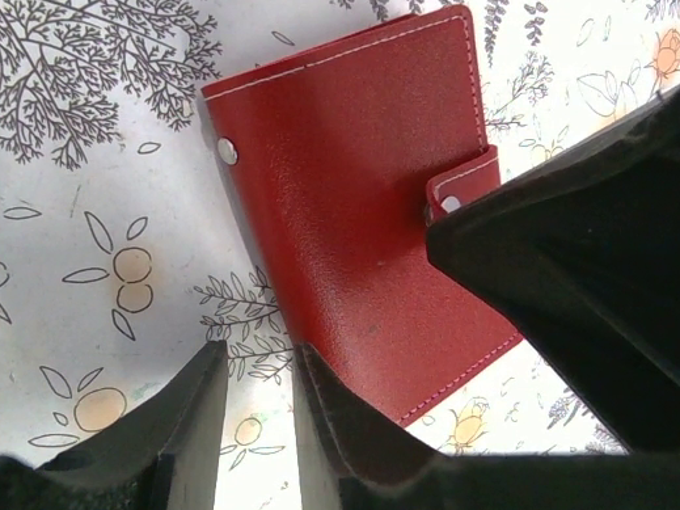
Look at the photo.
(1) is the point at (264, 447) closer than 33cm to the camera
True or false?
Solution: True.
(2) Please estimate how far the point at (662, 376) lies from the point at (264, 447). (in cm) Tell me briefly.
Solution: The Euclidean distance from the point at (662, 376) to the point at (264, 447) measures 10.1cm.
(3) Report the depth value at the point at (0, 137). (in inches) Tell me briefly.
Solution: The depth of the point at (0, 137) is 4.5in.
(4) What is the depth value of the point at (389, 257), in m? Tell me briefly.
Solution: In camera coordinates, the point at (389, 257) has a depth of 0.156m.
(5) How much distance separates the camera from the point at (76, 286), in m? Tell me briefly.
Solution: The point at (76, 286) appears at a camera distance of 0.125m.
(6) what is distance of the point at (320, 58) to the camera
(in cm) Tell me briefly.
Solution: Relative to the camera, the point at (320, 58) sits at a depth of 13.8cm.
